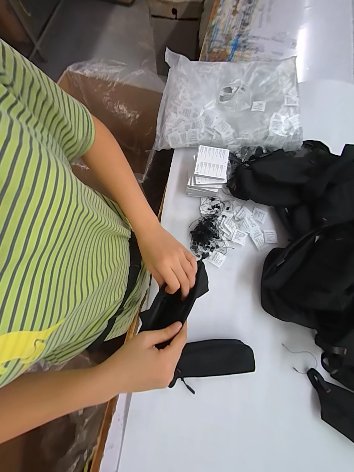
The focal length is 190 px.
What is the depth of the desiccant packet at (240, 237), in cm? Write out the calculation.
Endpoints: (231, 234), (246, 239)
Actual span ≈ 4.6 cm
Span in the image = √((246 - 231)² + (239 - 234)²) = 16 px
Depth = focal length × actual span / span in the image = 190 × 4.6 / 16 = 54.6 cm
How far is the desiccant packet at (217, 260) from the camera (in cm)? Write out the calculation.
Endpoints: (210, 254), (223, 262)
Actual span ≈ 4.5 cm
Span in the image = √((223 - 210)² + (262 - 254)²) = 15 px
Depth = focal length × actual span / span in the image = 190 × 4.5 / 15 = 57.0 cm
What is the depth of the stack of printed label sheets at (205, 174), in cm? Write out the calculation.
Endpoints: (212, 146), (203, 197)
Actual span ≈ 15.6 cm
Span in the image = √((212 - 203)² + (197 - 146)²) = 52 px
Depth = focal length × actual span / span in the image = 190 × 15.6 / 52 = 57.0 cm
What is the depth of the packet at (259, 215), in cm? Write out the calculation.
Endpoints: (266, 209), (260, 223)
Actual span ≈ 4.7 cm
Span in the image = √((266 - 260)² + (223 - 209)²) = 15 px
Depth = focal length × actual span / span in the image = 190 × 4.7 / 15 = 59.5 cm
